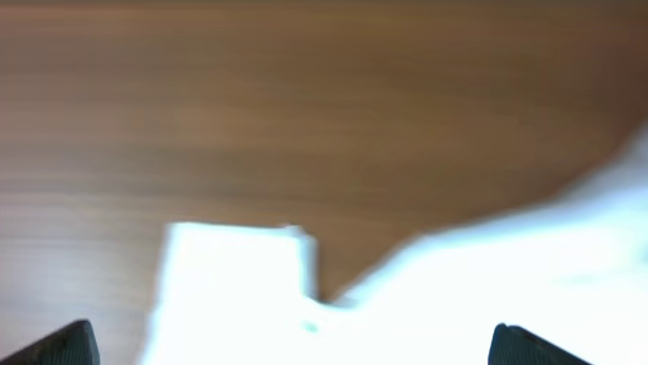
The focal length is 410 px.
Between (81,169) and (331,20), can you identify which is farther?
(331,20)

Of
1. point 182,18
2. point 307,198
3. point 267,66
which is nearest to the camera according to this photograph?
point 307,198

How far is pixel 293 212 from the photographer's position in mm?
331

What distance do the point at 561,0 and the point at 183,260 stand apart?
16.84 inches

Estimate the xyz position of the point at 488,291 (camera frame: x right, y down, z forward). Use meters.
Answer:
(0.118, 0.079, 0.300)

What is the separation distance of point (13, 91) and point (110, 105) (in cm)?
11.1

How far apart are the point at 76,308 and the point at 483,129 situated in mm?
361

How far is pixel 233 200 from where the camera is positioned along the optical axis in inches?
13.27

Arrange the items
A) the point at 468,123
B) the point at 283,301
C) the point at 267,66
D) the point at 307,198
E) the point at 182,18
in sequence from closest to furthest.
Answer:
1. the point at 283,301
2. the point at 307,198
3. the point at 468,123
4. the point at 267,66
5. the point at 182,18

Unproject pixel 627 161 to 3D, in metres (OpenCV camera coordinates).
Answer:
(0.248, -0.017, 0.347)

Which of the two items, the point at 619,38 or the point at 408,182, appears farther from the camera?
the point at 619,38

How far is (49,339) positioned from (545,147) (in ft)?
1.221

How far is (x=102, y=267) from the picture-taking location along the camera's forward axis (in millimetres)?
312

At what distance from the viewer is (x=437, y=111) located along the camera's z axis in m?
0.374

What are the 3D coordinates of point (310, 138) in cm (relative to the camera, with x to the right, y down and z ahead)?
(-1.3, -3.9, 36.3)

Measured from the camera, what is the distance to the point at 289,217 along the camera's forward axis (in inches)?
12.95

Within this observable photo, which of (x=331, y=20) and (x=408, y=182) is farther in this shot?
(x=331, y=20)

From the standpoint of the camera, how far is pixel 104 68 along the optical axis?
40.8cm

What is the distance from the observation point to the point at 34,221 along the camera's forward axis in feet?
1.086

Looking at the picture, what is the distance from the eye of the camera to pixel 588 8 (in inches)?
16.49

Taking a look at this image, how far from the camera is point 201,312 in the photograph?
0.968 feet

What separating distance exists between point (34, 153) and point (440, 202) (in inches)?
14.32

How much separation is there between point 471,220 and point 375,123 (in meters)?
0.116
